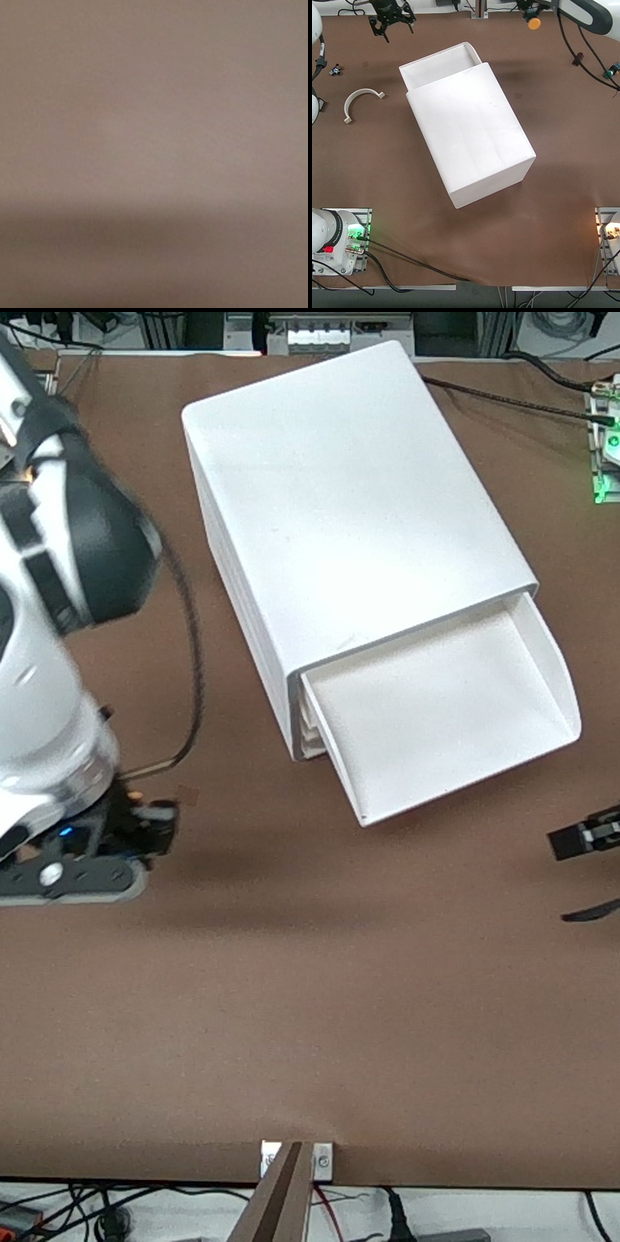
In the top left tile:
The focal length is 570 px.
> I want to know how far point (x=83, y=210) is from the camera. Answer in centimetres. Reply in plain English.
The image puts point (x=83, y=210) at a depth of 42.8 centimetres.
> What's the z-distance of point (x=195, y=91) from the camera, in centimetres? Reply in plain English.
The distance between the camera and point (x=195, y=91) comes out to 43.1 centimetres.
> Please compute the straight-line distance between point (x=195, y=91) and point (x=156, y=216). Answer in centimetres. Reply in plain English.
Straight-line distance, point (x=195, y=91) to point (x=156, y=216): 9.7 centimetres.
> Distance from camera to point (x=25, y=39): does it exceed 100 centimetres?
No.
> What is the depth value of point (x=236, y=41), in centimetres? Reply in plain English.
The distance between the camera and point (x=236, y=41) comes out to 43.3 centimetres.
